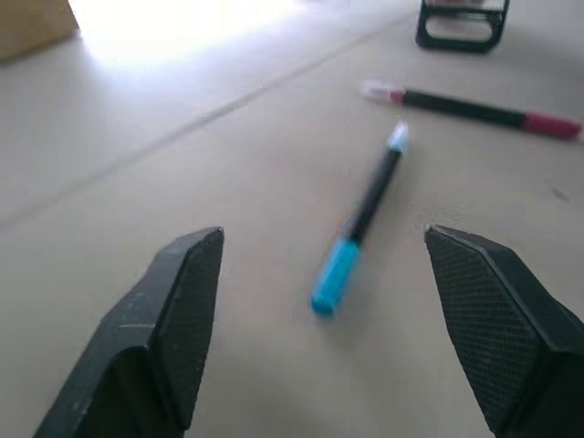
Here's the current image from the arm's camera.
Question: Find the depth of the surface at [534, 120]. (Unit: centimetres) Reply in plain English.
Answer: Along the camera's viewing axis, the surface at [534, 120] is 23.0cm out.

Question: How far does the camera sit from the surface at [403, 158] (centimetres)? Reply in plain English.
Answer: The surface at [403, 158] lies at roughly 20.4cm from the camera.

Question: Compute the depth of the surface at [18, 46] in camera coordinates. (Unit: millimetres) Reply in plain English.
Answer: From the viewpoint of this photo, the surface at [18, 46] is 316mm away.

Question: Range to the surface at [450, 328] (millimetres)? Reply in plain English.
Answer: Relative to the camera, the surface at [450, 328] sits at a depth of 87mm.

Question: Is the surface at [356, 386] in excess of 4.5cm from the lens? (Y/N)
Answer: Y

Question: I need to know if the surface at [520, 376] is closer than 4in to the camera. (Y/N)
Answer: Y

